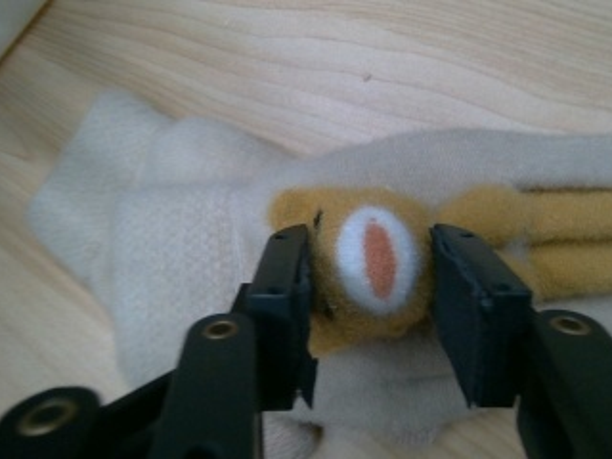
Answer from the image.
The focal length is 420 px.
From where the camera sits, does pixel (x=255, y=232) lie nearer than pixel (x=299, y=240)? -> No
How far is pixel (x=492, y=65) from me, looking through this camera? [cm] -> 16.9 cm
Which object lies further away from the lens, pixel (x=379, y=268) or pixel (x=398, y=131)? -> Pixel (x=398, y=131)
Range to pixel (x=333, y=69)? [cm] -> 18.8 cm
